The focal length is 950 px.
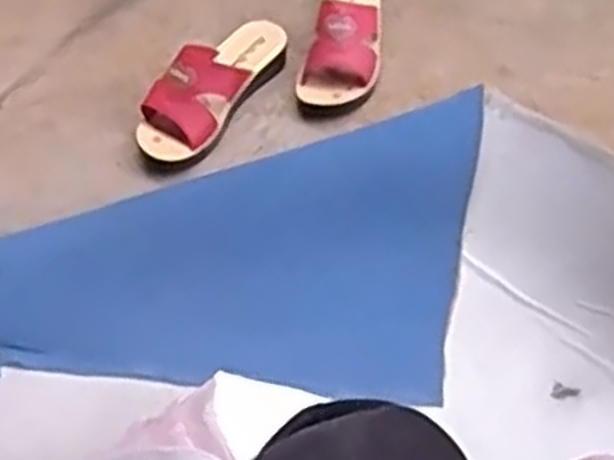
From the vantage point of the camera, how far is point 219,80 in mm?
1051

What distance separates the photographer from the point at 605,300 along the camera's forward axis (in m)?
0.88

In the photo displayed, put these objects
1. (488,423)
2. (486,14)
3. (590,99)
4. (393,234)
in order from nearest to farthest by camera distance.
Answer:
(488,423) → (393,234) → (590,99) → (486,14)

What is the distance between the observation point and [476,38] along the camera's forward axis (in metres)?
1.16

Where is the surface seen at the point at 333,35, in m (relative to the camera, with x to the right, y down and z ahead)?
(0.030, -0.212, 1.056)

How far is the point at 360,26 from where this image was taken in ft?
3.53

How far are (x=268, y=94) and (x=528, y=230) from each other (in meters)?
0.35

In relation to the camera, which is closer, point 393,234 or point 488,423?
point 488,423

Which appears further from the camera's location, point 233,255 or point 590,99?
point 590,99

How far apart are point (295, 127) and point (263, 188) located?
14.5 cm

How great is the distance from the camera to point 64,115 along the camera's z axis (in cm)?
111.4

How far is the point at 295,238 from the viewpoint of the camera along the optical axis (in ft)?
3.11

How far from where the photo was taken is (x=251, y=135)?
1073mm

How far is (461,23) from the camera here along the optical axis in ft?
3.82

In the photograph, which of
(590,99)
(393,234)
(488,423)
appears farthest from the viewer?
(590,99)

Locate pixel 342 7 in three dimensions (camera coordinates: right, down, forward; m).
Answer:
(0.041, -0.246, 1.073)

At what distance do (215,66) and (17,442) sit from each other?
1.466 ft

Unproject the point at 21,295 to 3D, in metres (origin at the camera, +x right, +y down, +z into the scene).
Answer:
(-0.280, 0.065, 0.944)

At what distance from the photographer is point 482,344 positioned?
0.90 metres

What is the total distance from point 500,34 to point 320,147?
32.6cm

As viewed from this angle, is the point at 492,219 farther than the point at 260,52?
No

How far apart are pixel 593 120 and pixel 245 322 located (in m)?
0.45

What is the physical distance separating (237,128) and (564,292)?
0.41 metres
